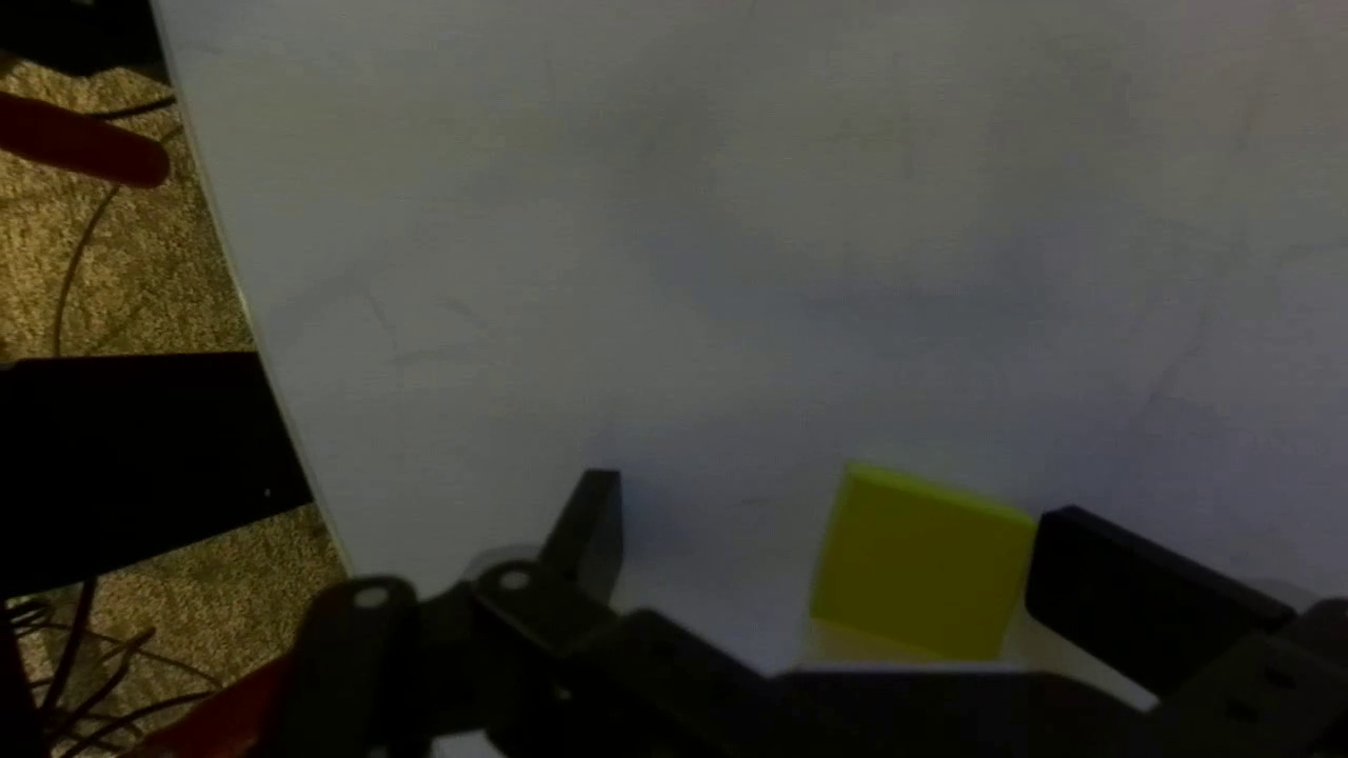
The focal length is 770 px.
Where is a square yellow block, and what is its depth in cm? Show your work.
Pixel: (928, 562)
Edge pixels: (824, 540), (1020, 595)
Size in the image = √((1020 - 824)² + (595 - 540)²) = 204 px
Actual size ≈ 3.5 cm
Depth = focal length · actual size / size in the image = 770 · 3.5 / 204 = 13.2 cm
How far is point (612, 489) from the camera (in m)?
0.148
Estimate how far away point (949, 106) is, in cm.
14.2
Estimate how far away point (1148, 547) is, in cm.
12.6
